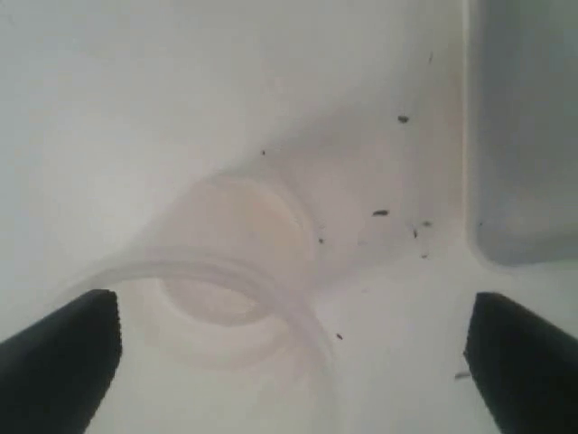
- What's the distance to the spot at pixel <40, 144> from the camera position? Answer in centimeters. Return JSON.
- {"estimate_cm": 24.9}
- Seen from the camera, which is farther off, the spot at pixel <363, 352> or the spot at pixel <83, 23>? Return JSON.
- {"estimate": "spot at pixel <363, 352>"}
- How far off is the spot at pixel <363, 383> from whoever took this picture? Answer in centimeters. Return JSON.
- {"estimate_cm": 27.3}
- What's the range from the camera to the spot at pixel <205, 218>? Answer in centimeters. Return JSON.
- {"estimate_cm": 25.6}
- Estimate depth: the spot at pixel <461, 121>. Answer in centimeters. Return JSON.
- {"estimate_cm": 24.3}
